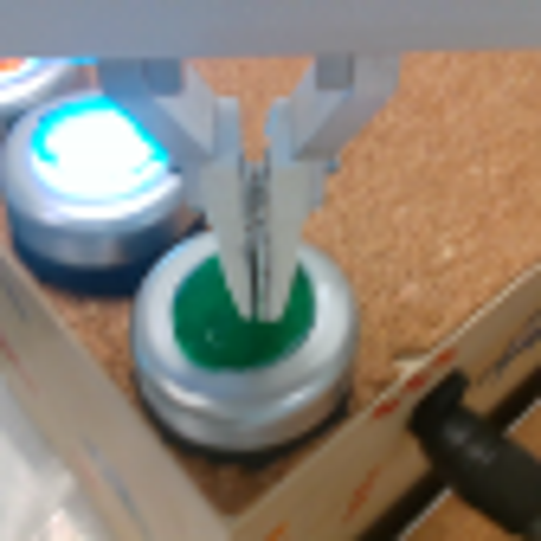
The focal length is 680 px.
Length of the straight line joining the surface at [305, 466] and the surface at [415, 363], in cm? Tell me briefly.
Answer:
It comes to 5.2 centimetres.
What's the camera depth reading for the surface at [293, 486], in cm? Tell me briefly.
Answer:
It's about 21.4 centimetres away.
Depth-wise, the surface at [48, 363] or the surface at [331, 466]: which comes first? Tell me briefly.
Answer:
The closer one is the surface at [331, 466].
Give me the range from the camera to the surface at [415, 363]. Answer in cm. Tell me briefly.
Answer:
It's 22.9 centimetres away.
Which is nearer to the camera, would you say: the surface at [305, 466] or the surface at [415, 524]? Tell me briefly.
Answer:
The surface at [305, 466] is closer.
